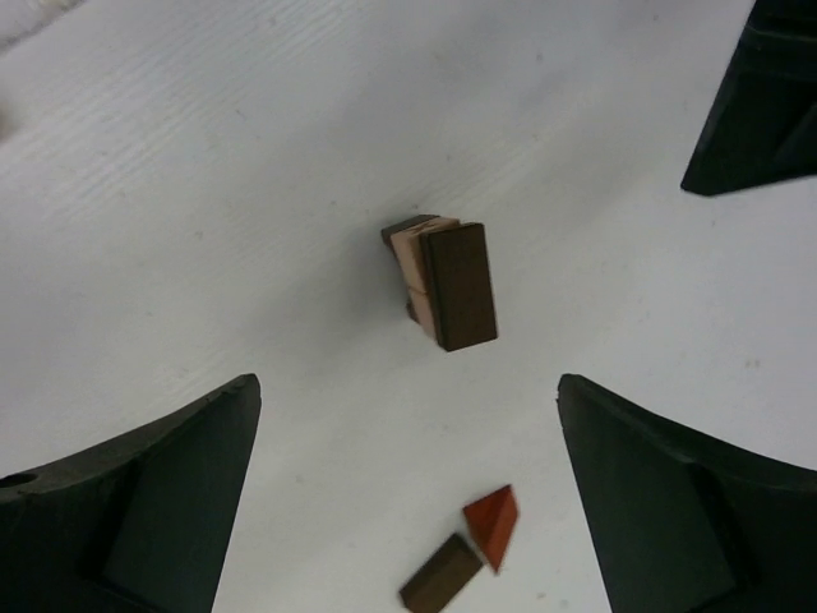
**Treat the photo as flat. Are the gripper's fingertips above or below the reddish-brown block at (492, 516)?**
Above.

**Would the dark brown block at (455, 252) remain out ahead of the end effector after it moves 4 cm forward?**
Yep.

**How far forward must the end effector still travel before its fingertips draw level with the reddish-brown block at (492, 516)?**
3.4 cm.

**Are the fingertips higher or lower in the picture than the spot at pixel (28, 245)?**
Lower.

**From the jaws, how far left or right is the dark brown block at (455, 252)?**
Right 1.8 cm.

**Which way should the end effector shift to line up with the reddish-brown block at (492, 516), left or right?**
Right.

